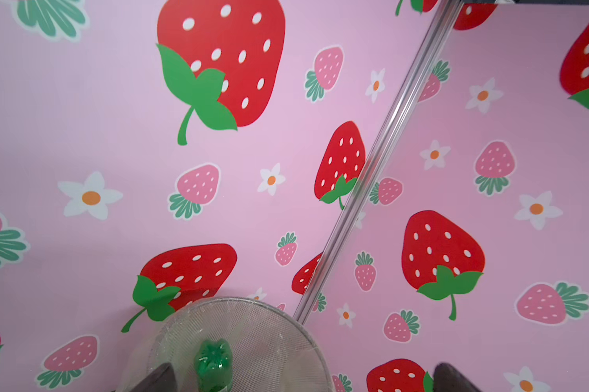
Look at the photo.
- Distance between end-effector fingertips and the green bottle at pixel column 214, row 353? Give it in centimeters.
- I estimate 40.5 centimetres.
